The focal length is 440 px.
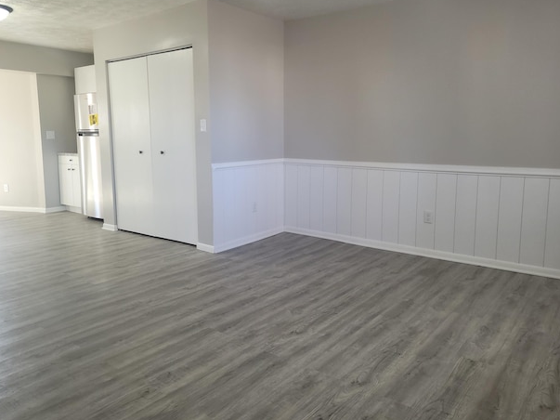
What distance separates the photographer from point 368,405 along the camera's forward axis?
6.51 feet

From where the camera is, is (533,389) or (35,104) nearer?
(533,389)

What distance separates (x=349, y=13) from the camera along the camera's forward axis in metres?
4.53

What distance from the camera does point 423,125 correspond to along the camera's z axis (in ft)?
13.8

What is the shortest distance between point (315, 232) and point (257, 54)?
6.78 feet

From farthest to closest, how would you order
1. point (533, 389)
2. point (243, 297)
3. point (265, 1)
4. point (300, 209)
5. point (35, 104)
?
point (35, 104)
point (300, 209)
point (265, 1)
point (243, 297)
point (533, 389)

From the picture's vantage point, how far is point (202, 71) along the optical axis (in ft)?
13.9

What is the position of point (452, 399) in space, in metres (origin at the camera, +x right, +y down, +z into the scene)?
(0.79, 0.86, 2.03)

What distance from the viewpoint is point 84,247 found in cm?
468

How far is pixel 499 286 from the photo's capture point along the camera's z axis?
3.49m

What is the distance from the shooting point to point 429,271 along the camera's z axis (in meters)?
3.85

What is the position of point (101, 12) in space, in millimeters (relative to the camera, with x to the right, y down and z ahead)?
(-1795, -1986, 4440)

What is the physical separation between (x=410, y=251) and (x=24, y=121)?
5.90 m

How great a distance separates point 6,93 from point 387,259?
6.10 metres

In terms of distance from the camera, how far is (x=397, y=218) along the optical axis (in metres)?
4.47

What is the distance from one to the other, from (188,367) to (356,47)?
354 cm

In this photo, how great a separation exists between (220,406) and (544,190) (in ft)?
10.3

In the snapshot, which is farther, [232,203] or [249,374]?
[232,203]

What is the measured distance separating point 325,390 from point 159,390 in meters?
0.78

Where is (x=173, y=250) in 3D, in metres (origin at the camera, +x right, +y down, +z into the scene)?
(-1.10, 0.41, 4.54)

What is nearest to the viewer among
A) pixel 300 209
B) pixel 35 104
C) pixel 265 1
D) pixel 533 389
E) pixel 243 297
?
pixel 533 389

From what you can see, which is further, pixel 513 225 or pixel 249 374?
pixel 513 225

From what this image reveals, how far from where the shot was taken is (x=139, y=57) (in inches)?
189
